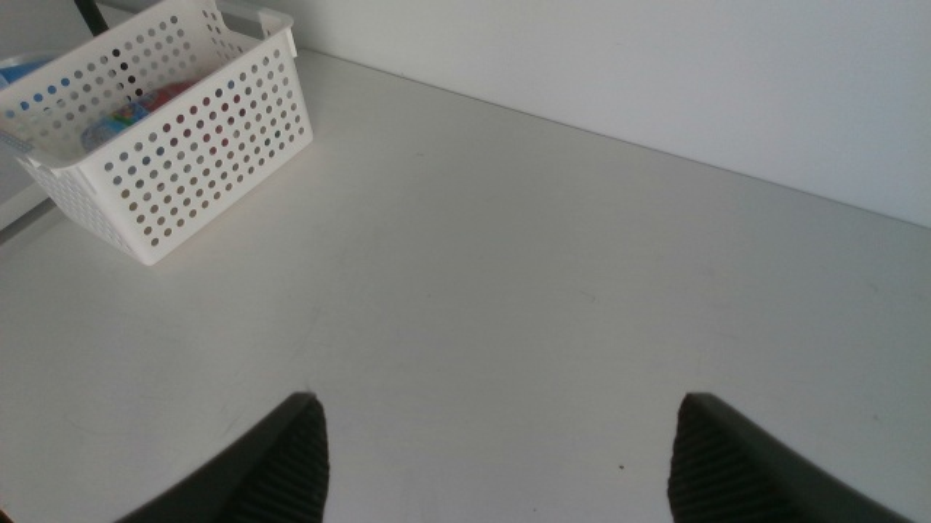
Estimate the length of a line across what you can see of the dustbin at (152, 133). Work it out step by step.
Actual size ≈ 26.9 cm
Opposite edges: (34, 178), (299, 79)
Size in the image = √((299 - 34)² + (178 - 79)²) = 283 px
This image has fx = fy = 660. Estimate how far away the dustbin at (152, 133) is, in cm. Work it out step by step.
Depth = focal length · actual size / size in the image = 660 · 26.9 / 283 = 62.7 cm
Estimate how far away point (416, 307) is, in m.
0.592
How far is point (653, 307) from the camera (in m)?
0.562
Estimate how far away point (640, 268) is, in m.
0.594
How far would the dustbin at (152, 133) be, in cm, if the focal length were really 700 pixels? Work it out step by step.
Depth = focal length · actual size / size in the image = 700 · 26.9 / 283 = 66.5 cm
